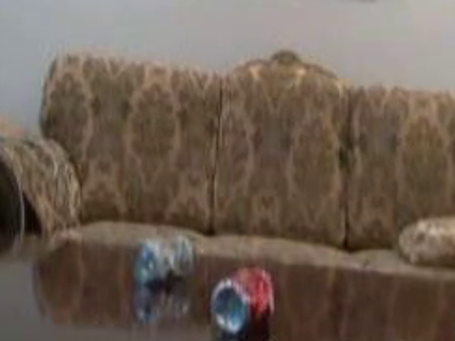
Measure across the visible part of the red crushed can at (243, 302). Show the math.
Real span ≈ 8.7 cm
Edge pixels: (211, 302), (273, 302)
Span in the image = 273 - 211 = 62 px
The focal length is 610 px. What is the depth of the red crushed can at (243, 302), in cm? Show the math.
Distance = focal length * real span / span in the image = 610 * 8.7 / 62 = 85.6 cm
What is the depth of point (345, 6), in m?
2.772
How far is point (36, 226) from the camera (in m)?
1.949
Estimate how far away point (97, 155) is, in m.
2.464
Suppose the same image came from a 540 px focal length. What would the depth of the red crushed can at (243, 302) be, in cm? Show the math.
Distance = focal length * real span / span in the image = 540 * 8.7 / 62 = 75.8 cm
